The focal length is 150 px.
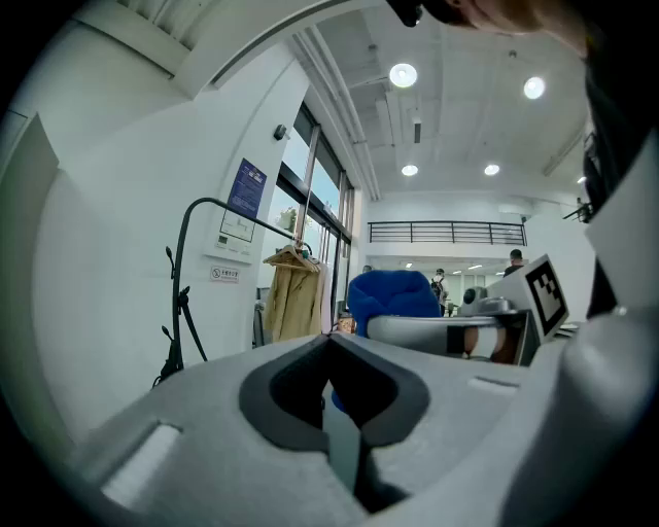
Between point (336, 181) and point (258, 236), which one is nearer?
point (258, 236)

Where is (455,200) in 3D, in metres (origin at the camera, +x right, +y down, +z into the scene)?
(4.768, -2.331, 4.740)

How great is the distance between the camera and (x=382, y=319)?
0.117 meters

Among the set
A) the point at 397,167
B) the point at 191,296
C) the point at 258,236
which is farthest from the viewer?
the point at 397,167

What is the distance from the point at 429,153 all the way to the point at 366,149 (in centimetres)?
218.0

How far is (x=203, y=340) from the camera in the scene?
88.7 centimetres

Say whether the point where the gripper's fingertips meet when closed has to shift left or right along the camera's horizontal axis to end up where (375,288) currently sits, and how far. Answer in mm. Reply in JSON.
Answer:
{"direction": "right", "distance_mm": 32}

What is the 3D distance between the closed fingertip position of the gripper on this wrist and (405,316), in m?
0.059

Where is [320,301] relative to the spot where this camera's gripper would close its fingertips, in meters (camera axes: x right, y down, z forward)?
(-0.074, 0.227, 0.961)

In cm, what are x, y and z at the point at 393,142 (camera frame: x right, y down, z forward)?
(186.4, -348.7, 370.9)

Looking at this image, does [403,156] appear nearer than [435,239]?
Yes

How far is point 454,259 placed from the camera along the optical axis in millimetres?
4742

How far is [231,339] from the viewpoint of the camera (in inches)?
43.73

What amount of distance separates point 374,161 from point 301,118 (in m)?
3.094

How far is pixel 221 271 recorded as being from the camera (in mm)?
1039

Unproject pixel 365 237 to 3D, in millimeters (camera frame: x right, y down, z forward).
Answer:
(1209, -839, 5274)

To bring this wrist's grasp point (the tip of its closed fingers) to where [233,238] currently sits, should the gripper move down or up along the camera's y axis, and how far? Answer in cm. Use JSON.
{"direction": "up", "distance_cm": 23.2}

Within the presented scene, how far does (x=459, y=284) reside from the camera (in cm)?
506.8

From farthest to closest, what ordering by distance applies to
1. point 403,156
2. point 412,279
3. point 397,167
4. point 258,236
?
point 397,167 > point 403,156 > point 258,236 > point 412,279

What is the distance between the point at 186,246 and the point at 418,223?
239.50 inches

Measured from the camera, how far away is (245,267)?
1.228 metres

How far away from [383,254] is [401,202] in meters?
2.177

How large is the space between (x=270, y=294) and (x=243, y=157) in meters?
1.208

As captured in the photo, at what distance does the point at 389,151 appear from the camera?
4098 millimetres

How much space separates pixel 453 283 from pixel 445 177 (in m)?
4.060

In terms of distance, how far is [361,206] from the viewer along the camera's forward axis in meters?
5.031

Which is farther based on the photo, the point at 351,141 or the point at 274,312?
the point at 351,141
